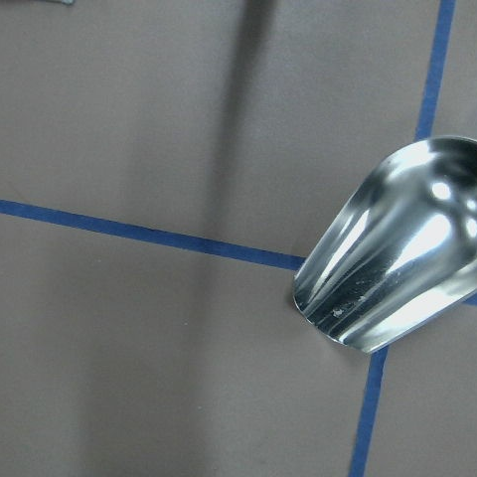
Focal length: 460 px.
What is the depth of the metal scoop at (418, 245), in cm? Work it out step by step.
Actual size ≈ 9.4 cm
Edge pixels: (373, 172), (453, 303)
Size in the image = √((453 - 373)² + (303 - 172)²) = 153 px
Depth = focal length × actual size / size in the image = 460 × 9.4 / 153 = 28.3 cm
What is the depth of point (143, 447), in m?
0.322
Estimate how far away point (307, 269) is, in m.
0.295
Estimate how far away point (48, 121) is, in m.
0.333
